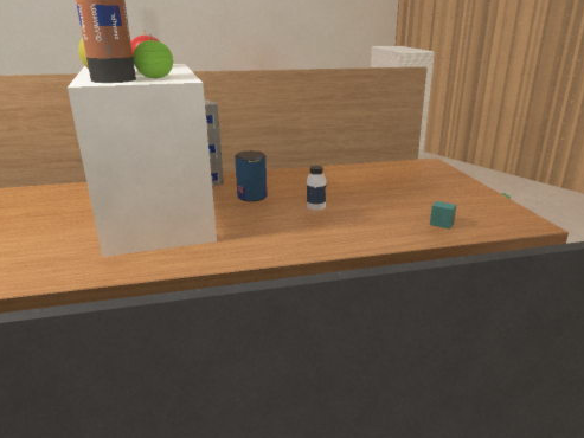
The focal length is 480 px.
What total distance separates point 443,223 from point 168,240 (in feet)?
1.882

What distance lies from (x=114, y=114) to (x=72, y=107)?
63 millimetres

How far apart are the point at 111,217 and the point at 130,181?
0.077 m

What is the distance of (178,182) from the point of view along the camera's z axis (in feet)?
3.026

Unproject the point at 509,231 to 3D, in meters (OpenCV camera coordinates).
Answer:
(0.468, 0.027, 1.018)

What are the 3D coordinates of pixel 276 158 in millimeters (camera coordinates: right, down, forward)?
(-49, -197, 1595)

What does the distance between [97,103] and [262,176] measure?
436 millimetres

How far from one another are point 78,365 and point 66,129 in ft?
3.468

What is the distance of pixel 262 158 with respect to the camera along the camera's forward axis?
1164 millimetres

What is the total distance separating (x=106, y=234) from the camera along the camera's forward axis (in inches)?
36.25

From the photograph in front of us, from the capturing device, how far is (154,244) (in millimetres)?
954

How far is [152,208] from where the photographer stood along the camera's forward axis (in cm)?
92.7

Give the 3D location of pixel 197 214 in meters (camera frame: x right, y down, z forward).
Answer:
(-0.184, -0.007, 0.956)

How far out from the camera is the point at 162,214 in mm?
937

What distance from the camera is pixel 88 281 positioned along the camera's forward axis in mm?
849

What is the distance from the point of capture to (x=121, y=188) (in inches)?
35.33

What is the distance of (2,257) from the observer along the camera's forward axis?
93.7 cm
